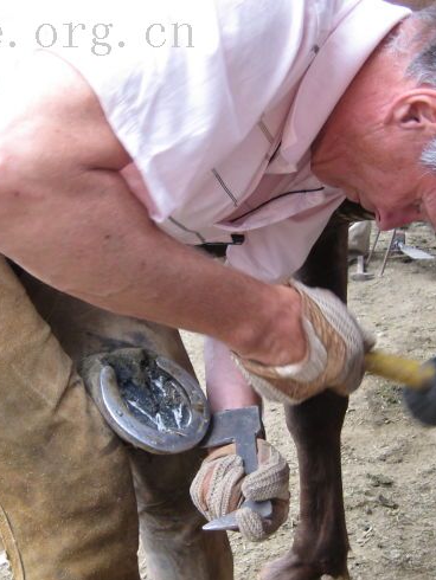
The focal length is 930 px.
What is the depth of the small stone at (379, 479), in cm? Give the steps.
Endpoints: (368, 479), (393, 481)
True size: about 6.7 cm
Size in the image = sqrt((393 - 368)^2 + (481 - 479)^2) = 25 px
Distance = focal length * true size / size in the image = 930 * 6.7 / 25 = 249.2 cm
